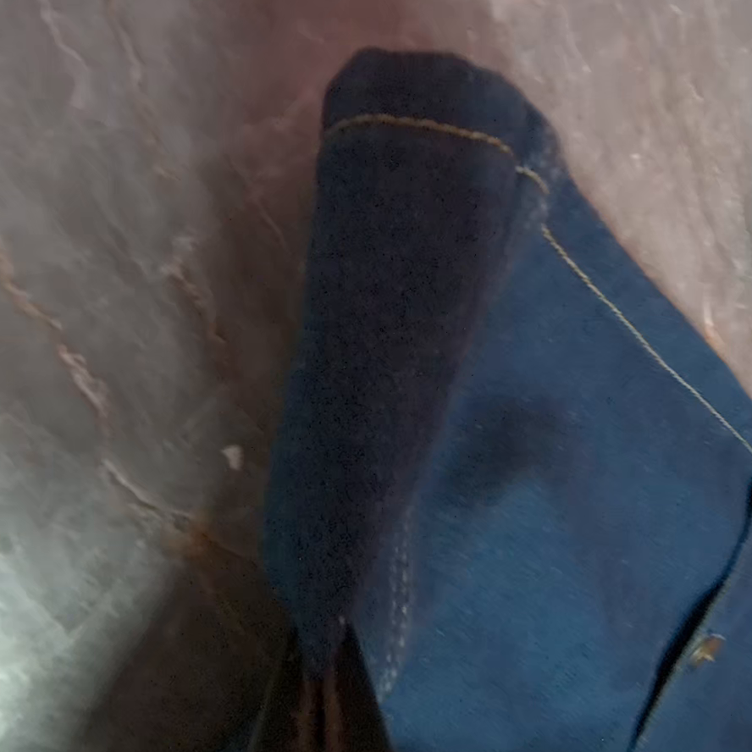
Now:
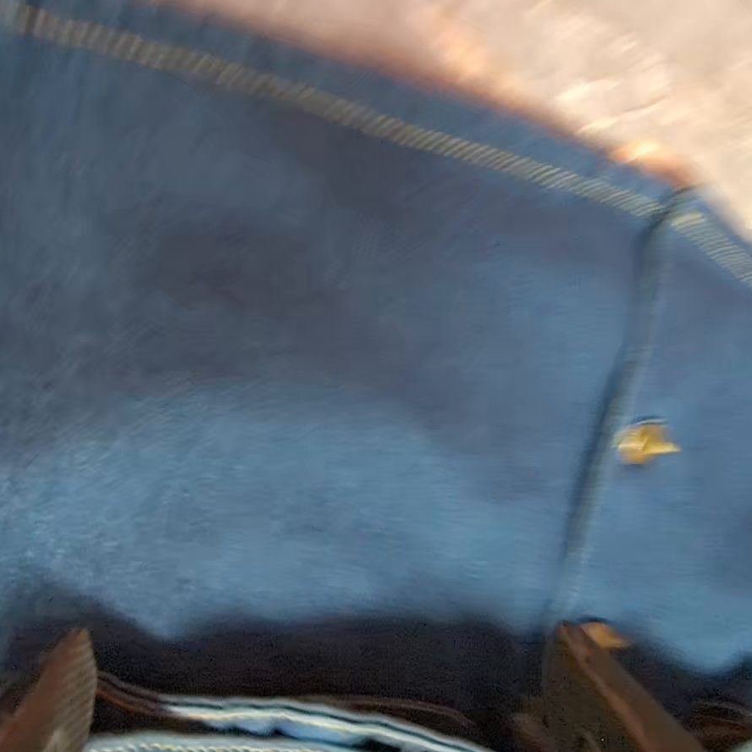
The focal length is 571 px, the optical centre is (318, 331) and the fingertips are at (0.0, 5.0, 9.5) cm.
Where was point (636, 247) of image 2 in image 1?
[750, 494]
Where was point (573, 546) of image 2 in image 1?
[641, 731]
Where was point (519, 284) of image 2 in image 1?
[681, 506]
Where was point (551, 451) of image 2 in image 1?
[654, 648]
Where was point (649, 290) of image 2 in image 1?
[746, 529]
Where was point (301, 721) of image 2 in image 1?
out of view
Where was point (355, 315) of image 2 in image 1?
[588, 505]
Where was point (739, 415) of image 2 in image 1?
[749, 637]
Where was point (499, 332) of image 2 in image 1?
[657, 542]
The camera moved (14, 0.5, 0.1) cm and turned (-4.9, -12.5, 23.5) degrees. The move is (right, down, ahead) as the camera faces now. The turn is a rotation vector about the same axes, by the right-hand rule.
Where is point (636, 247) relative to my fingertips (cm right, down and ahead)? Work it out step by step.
Same point in image 1: (750, 494)
Lens distortion: small
Without the rotation = (750, 494) rotated by (4.9, 12.5, -23.5) degrees = (1010, 220)
Shift in x = 1010 - 636 = 374 px
Pixels from centre = 1010 - 318 = 692 px
Depth = (focal length · move right - pixels from centre · move ahead) / shift = (571 · 14 - 692 · 0.1) / 374 = (7994 - 69.2) / 374 = 7924.8 / 374 = 21.2 cm
Right of the camera ≈ 11.8 cm
Down from the camera ≈ -2.9 cm
Offset = (right, down, depth) - fingertips = (11.8, -2.9, 21.2) - (0.0, 5.0, 9.5) = (11.8, -7.9, 11.7) cm
Would closing now pinch that exact spot? no
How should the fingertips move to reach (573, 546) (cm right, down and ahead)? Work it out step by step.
Same point in image 1: (641, 731)
Lens distortion: small
Without the rotation = (641, 731) rotated by (4.9, 12.5, -23.5) degrees = (961, 525)
Shift in x = 961 - 573 = 388 px
Pixels from centre = 961 - 318 = 643 px
Depth = (focal length · move right - pixels from centre · move ahead) / shift = (571 · 14 - 643 · 0.1) / 388 = (7994 - 64.3) / 388 = 7929.7 / 388 = 20.4 cm
Right of the camera ≈ 9.1 cm
Down from the camera ≈ 7.2 cm
Offset = (right, down, depth) - fingertips = (9.1, 7.2, 20.4) - (0.0, 5.0, 9.5) = (9.1, 2.2, 10.9) cm
Would closing now pinch that exact spot? no
